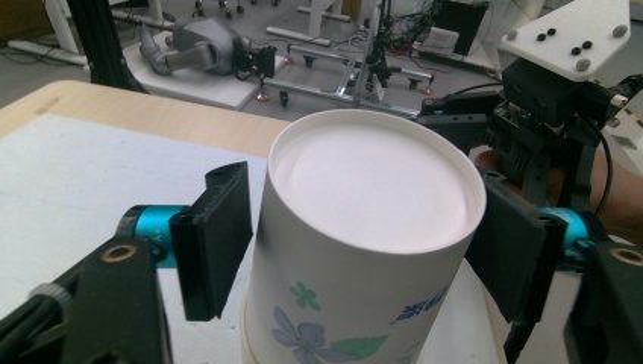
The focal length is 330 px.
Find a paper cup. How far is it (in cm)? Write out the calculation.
Position in the image: (373, 200)
Endpoints: (258, 228), (460, 261)
Apparent size = √((460 - 258)² + (261 - 228)²) = 205 px
True size ≈ 5.1 cm
Distance from the camera = focal length · true size / apparent size = 330 · 5.1 / 205 = 8.2 cm
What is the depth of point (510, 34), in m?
0.188
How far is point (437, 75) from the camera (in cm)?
229.9
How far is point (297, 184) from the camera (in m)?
0.082
